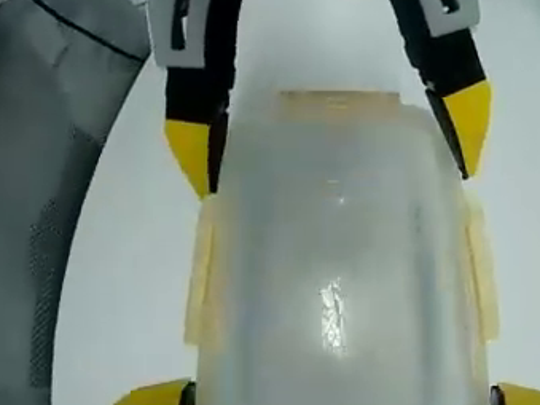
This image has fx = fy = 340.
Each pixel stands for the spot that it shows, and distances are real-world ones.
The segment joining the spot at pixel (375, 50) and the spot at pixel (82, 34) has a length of 30.9 centimetres.
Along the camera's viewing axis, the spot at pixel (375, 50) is 29.1 centimetres out.
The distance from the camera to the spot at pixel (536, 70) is 26.1 centimetres.
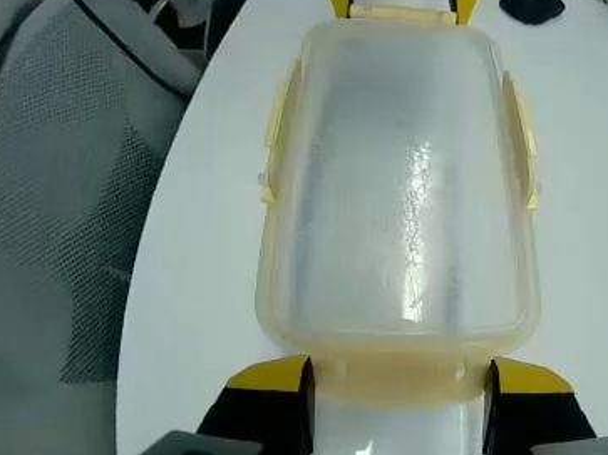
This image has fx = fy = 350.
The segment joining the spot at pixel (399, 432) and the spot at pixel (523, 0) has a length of 46.2 centimetres.
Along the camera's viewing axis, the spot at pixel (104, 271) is 28.0 centimetres out.
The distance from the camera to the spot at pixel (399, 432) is 20.2 centimetres.
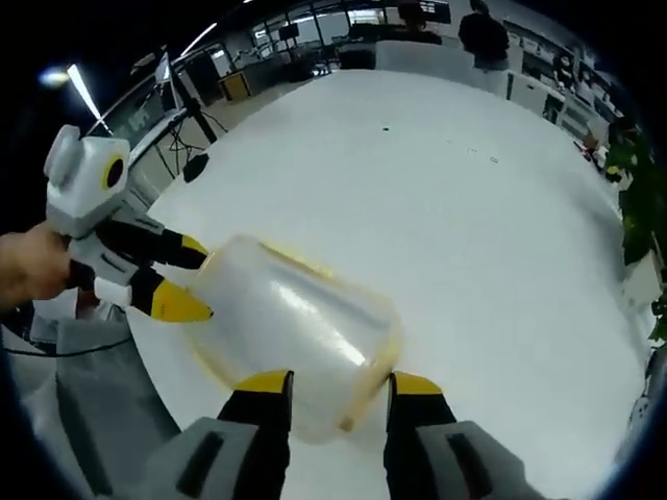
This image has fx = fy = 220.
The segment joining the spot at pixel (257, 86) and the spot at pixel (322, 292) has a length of 492.5 centimetres.
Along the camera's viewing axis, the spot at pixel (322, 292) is 22.2 centimetres out.
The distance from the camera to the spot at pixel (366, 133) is 36.1 centimetres.
